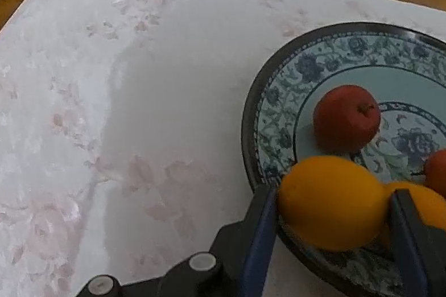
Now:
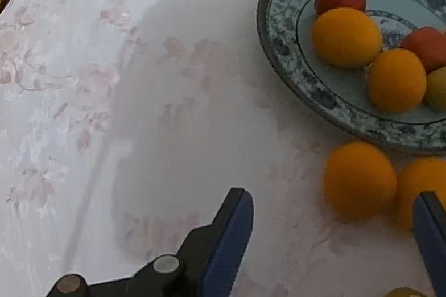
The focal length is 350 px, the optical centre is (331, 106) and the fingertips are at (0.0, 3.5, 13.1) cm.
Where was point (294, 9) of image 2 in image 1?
[289, 113]
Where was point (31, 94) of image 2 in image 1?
out of view
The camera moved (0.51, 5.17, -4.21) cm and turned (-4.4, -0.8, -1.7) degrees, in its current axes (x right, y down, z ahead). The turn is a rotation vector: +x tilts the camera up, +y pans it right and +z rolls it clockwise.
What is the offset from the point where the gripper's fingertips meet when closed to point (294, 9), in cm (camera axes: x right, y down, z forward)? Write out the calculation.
In image 1: (289, 113)
Lens distortion: small
Without the rotation = (289, 113) rotated by (4.4, 0.8, 1.7) degrees = (294, 85)
Parallax in y = 85 - 9 = 76 px
Pixels from centre = 85 - 106 = -21 px
Depth = (focal length · move down - pixels from centre · move ahead) / parallax = (350 · 5.17 - (-21) · (-4.21)) / 76 = (1809.5 - 88.41) / 76 = 1721.09 / 76 = 22.6 cm
Right of the camera ≈ -2.4 cm
Down from the camera ≈ -6.5 cm
From the fingertips = (right, down, depth) - fingertips = (-2.4, -6.5, 22.6) - (0.0, 3.5, 13.1) = (-2.4, -10.0, 9.5) cm
Between the fingers? no
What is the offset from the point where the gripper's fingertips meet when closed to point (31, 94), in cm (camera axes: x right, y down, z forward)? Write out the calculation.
In image 1: out of view, so can't triangulate
Depth by eye ≈ 14.5 cm
Right of the camera ≈ -17.2 cm
Down from the camera ≈ -0.7 cm
From the fingertips = (right, down, depth) - fingertips = (-17.2, -0.7, 14.5) - (0.0, 3.5, 13.1) = (-17.2, -4.2, 1.4) cm
Between the fingers? no
